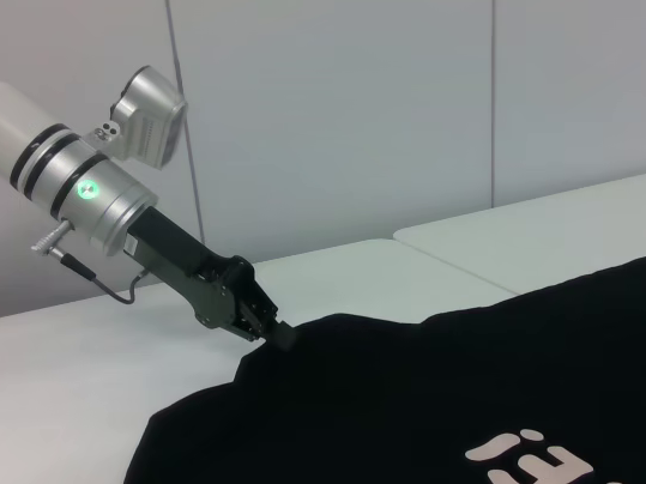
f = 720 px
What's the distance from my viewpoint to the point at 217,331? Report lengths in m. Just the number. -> 0.639
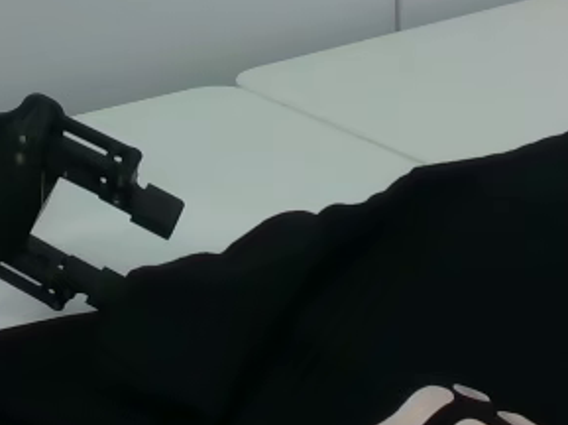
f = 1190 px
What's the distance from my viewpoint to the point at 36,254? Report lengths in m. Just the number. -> 0.492
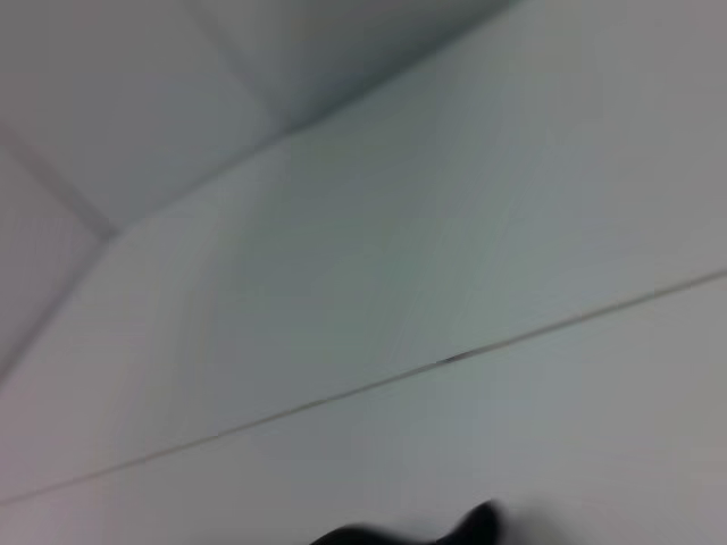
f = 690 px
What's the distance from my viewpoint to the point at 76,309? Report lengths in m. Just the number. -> 0.906
